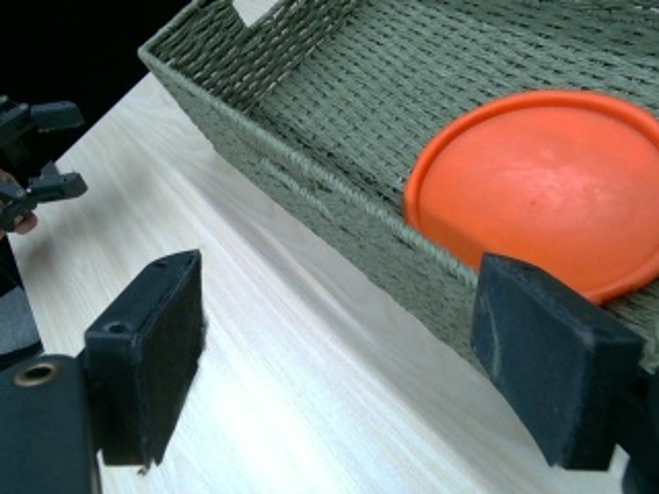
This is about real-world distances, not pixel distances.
Input: Now find how far the point at [36, 371] is from the point at [357, 225]. Round it.
Output: The vector from the point at [357, 225] to the point at [36, 371] has a length of 0.17 metres.
Input: Guess how far the point at [649, 159] is from the lens. Round it.
Output: From the lens, the point at [649, 159] is about 0.26 metres away.
Input: Which of the point at [7, 387] and the point at [85, 149] is the camera farther from?
Output: Between the point at [85, 149] and the point at [7, 387], the one that lies farther from the camera is the point at [85, 149].
Input: Which one's nearer, the point at [237, 383] or the point at [83, 328]?
Output: Depth-wise, of the point at [237, 383] and the point at [83, 328], the nearer is the point at [237, 383].
Input: Tell me: the point at [36, 371] or the point at [357, 225], which is nearer the camera?
Output: When the point at [36, 371] and the point at [357, 225] are compared by distance to the camera, the closer is the point at [36, 371].
